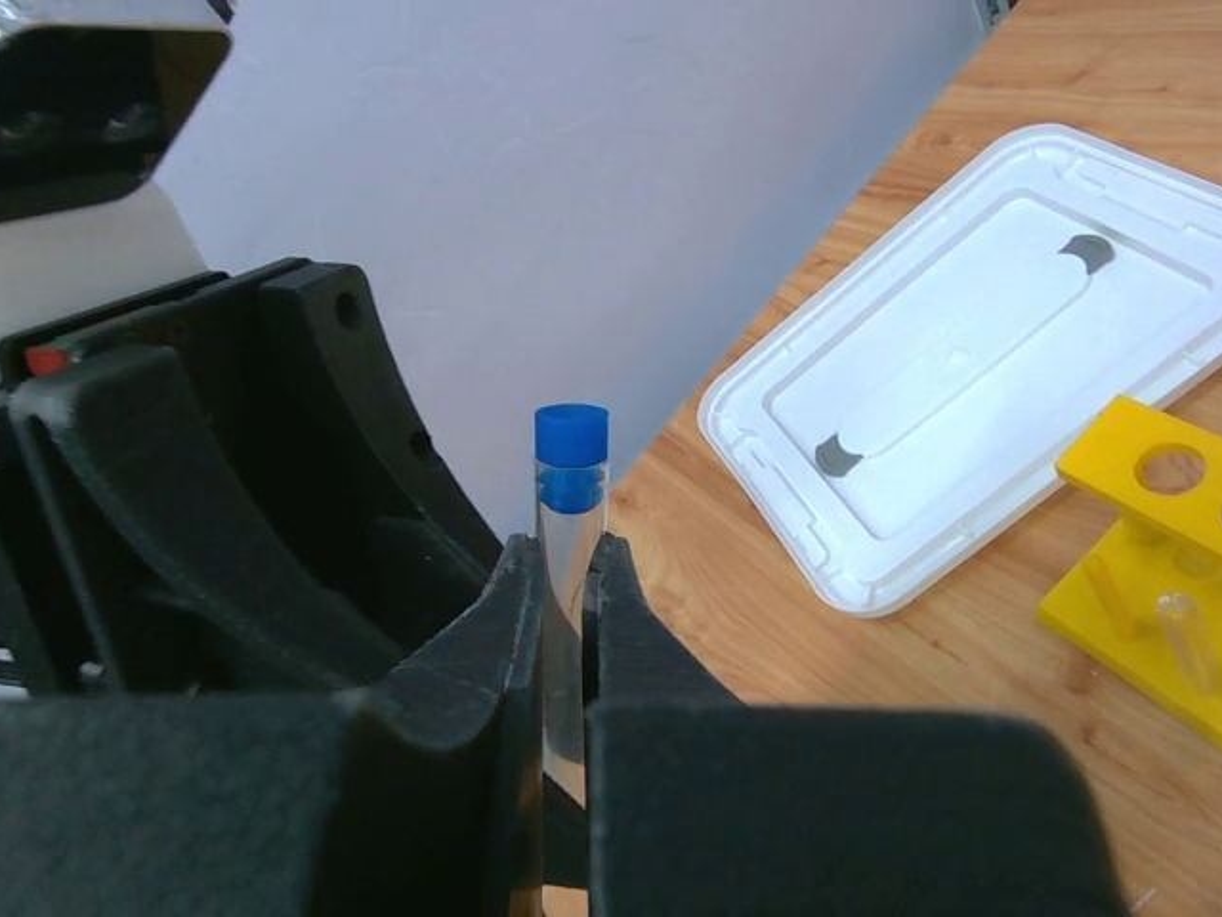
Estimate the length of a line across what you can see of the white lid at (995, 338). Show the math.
True size ≈ 29.9 cm
Endpoints: (764, 514), (1204, 181)
Size in pixels = sqrt((1204 - 764)^2 + (514 - 181)^2) = 552 px
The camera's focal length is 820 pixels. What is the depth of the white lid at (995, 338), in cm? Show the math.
Distance from the camera = focal length * true size / size in pixels = 820 * 29.9 / 552 = 44.4 cm
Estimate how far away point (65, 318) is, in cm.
14.0
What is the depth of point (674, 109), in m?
0.568
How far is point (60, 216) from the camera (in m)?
0.143
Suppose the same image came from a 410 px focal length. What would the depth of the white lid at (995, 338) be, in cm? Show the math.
Distance from the camera = focal length * true size / size in pixels = 410 * 29.9 / 552 = 22.2 cm
